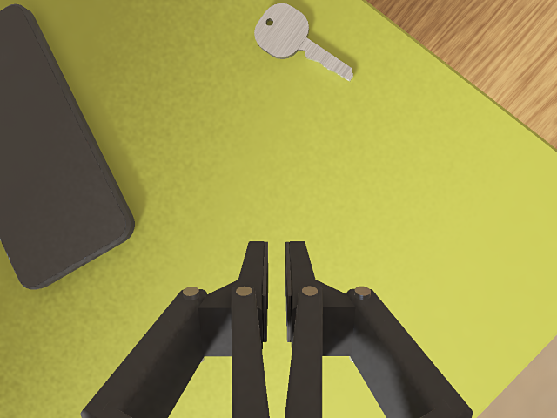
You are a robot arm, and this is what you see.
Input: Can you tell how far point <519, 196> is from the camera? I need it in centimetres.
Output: around 22.3 centimetres
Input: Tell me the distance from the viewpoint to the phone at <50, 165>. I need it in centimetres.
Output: around 25.6 centimetres
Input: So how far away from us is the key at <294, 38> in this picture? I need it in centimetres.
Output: around 24.2 centimetres
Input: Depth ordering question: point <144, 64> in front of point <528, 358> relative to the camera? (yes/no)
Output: no
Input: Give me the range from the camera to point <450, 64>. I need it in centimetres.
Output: around 106.7 centimetres
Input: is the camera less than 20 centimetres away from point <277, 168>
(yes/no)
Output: no
